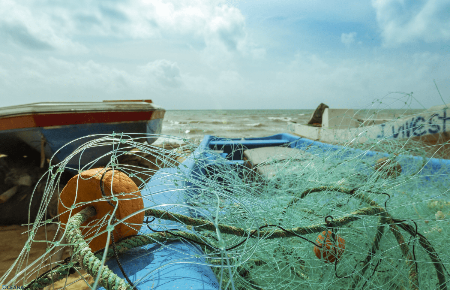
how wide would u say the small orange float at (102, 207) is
12.5 cm
